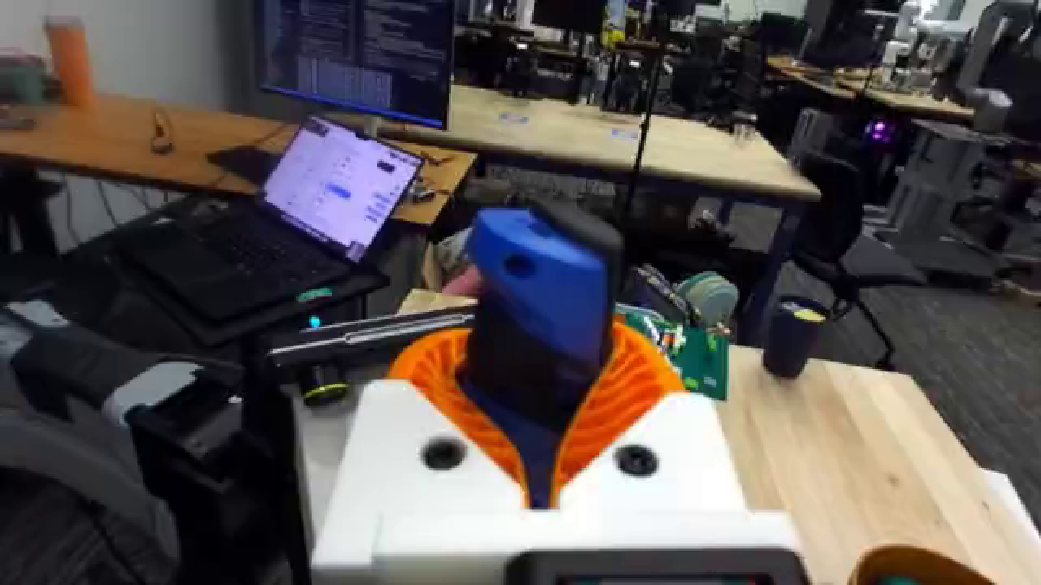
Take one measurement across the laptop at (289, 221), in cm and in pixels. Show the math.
True size ≈ 41.5 cm
Edge pixels: (176, 296), (400, 149)
Size in pixels = √((400 − 176)² + (296 − 149)²) = 268 px
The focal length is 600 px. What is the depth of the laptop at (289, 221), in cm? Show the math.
Depth = focal length × true size ÷ size in pixels = 600 × 41.5 ÷ 268 = 92.9 cm
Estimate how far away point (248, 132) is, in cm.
170.2
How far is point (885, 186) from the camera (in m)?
3.934
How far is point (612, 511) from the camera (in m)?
0.079
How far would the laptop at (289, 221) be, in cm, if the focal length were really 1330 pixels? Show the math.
Depth = focal length × true size ÷ size in pixels = 1330 × 41.5 ÷ 268 = 206.0 cm
